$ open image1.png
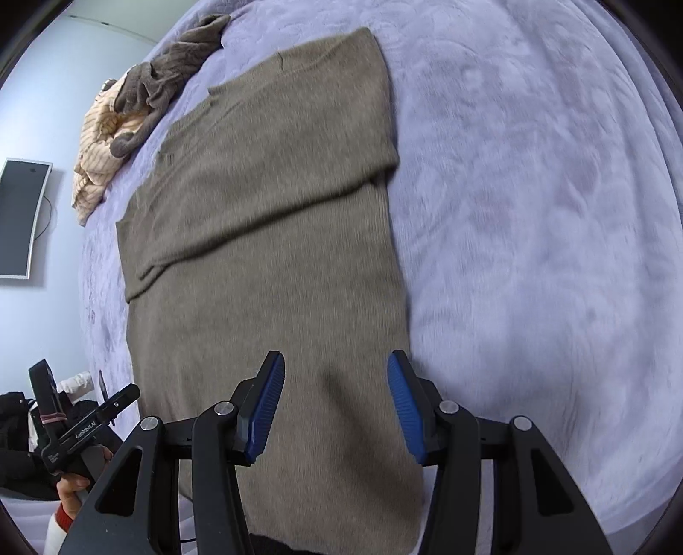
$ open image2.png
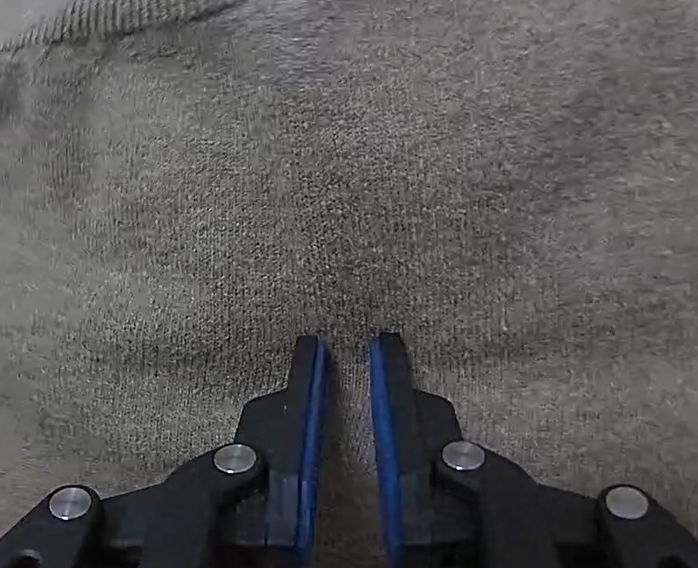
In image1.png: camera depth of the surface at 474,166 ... 0.124 m
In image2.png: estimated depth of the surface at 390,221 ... 0.107 m
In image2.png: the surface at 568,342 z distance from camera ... 0.099 m
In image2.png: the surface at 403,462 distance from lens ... 0.080 m
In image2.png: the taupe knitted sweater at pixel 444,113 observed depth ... 0.106 m
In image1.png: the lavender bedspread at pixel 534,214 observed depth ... 0.107 m
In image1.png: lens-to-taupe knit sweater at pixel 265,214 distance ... 0.192 m
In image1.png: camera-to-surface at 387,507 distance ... 0.124 m
